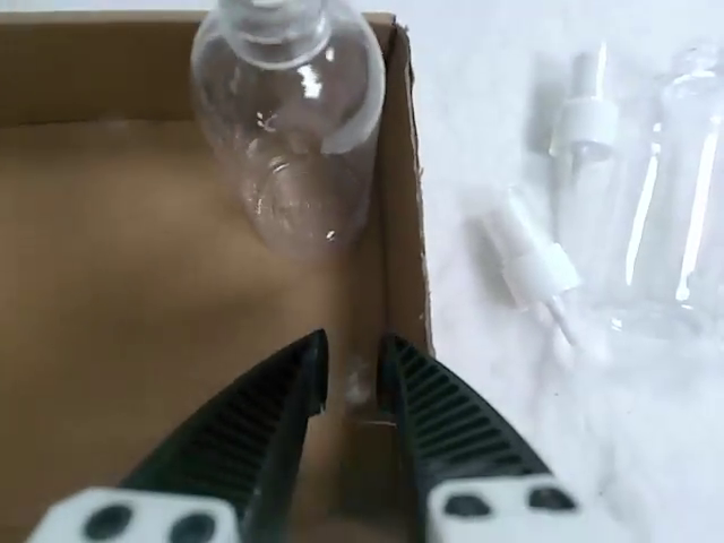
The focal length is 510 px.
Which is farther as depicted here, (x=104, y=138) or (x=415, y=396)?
(x=104, y=138)

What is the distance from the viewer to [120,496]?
0.247 ft

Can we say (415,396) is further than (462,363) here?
No

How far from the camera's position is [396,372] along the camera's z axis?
0.12 meters

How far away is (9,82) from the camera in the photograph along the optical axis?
16.7cm

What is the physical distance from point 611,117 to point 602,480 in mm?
136

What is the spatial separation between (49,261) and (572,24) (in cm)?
23.0

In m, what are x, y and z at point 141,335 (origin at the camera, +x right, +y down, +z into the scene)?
(-0.080, 0.022, 0.179)

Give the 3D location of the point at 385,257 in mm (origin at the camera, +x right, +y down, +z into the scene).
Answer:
(5, -5, 189)

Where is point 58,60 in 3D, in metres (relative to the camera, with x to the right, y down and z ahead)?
(-0.097, -0.066, 0.158)

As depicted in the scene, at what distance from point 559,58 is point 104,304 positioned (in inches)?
8.04

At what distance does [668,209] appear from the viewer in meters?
0.20

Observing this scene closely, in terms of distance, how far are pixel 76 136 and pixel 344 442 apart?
15.1 cm

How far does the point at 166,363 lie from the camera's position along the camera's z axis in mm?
177

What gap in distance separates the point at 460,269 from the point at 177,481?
0.13m

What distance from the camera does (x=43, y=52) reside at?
154 millimetres

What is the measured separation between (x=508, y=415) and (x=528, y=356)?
23mm

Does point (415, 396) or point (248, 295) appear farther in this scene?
point (248, 295)

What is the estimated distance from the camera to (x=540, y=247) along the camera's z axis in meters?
0.18

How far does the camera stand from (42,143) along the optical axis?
19.2 cm

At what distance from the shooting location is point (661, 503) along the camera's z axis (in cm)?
17.9
